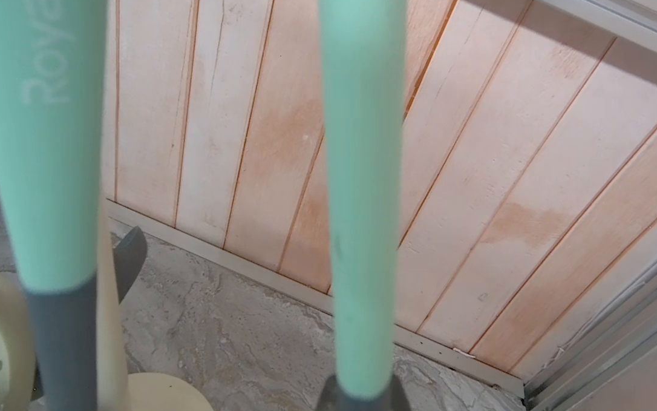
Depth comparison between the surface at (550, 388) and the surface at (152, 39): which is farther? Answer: the surface at (550, 388)
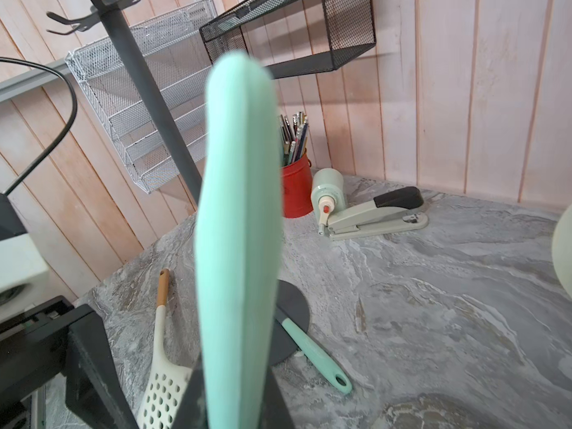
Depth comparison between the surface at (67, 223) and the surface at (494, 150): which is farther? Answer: the surface at (67, 223)
